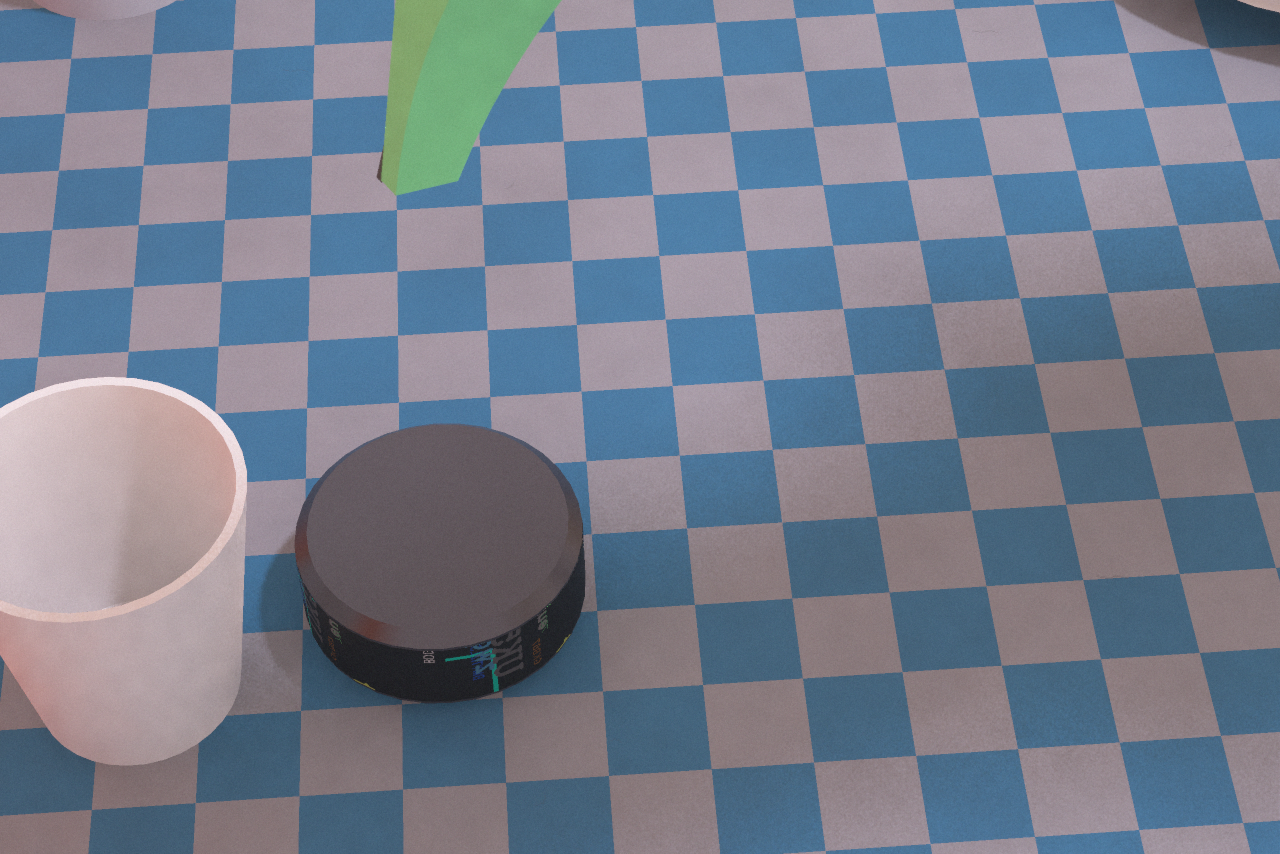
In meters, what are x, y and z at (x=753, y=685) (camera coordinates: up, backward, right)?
(-0.076, -0.774, 0.033)

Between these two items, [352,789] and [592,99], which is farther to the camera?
[592,99]

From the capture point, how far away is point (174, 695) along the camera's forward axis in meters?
0.733

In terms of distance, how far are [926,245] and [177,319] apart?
253 mm

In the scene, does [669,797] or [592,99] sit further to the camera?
[592,99]

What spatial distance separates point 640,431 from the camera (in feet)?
2.754

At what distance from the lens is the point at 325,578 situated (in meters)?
0.759

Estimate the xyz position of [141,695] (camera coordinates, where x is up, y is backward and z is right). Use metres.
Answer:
(-0.074, -0.725, -0.138)

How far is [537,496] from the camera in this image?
77.7 cm

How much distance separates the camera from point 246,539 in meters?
0.813

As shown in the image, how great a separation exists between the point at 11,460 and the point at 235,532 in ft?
0.260

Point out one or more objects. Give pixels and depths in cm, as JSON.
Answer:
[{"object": "cup", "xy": [114, 538], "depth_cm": 77.6}]

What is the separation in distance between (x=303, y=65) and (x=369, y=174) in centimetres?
6.4

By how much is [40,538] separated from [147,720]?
66 millimetres

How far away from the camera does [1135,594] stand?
0.794 metres

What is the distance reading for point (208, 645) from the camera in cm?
72.8

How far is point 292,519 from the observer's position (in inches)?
32.21

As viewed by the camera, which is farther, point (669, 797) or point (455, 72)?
point (669, 797)
